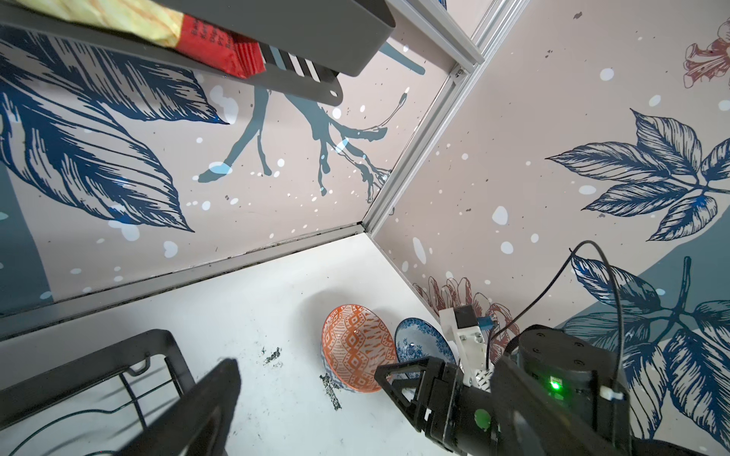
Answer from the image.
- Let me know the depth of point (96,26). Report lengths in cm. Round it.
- Somewhere near 9 cm.
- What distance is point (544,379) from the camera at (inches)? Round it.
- It's 8 in away.
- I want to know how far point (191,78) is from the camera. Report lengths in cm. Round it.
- About 26 cm.
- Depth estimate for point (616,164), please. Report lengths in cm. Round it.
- Maybe 39 cm.
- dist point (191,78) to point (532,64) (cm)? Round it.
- Around 52 cm.
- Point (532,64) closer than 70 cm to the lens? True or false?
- true
